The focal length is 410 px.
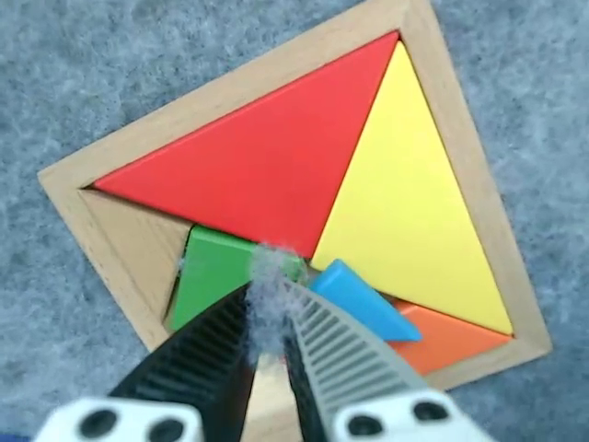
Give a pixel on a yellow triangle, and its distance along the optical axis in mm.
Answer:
[404, 212], 121 mm

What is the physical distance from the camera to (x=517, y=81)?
11.9 cm

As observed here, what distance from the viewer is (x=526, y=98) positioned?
0.393 feet

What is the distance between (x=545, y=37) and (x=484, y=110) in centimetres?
2.5

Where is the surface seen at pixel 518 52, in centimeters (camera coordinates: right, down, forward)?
(6.3, -4.7, 11.7)

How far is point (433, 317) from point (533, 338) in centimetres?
3.3

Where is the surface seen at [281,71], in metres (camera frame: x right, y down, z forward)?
(-0.003, -0.040, 0.112)

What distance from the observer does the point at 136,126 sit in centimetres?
11.7

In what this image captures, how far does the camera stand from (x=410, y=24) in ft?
0.355

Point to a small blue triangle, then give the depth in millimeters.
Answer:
(360, 300), 119 millimeters

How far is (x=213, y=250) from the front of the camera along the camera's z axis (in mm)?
126

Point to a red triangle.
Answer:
(259, 166)

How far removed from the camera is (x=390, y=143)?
0.380 feet

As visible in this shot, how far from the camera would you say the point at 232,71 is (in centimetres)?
11.2

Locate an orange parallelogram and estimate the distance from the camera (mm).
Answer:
[442, 336], 131 mm

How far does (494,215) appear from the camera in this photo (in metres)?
0.121

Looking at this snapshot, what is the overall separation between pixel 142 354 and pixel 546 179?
14.4cm

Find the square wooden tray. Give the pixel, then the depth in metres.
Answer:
[130,240], 0.126 metres

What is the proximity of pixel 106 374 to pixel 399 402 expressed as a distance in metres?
0.115
